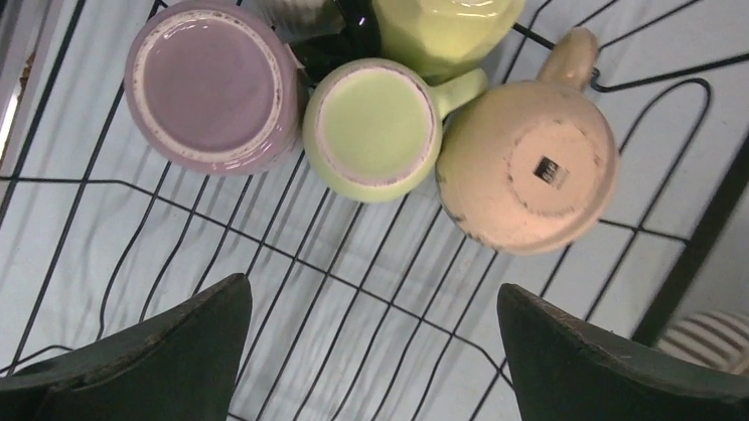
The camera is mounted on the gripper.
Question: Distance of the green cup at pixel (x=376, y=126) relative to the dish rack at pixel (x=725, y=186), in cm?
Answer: 15.9 centimetres

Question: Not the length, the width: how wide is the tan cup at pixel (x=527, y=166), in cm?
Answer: 9.3 centimetres

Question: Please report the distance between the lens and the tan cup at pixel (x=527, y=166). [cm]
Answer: 21.9 centimetres

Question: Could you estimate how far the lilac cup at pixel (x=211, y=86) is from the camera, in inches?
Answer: 8.2 inches

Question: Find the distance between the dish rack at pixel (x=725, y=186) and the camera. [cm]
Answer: 19.1 centimetres

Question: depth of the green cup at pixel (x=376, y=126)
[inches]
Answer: 8.0 inches

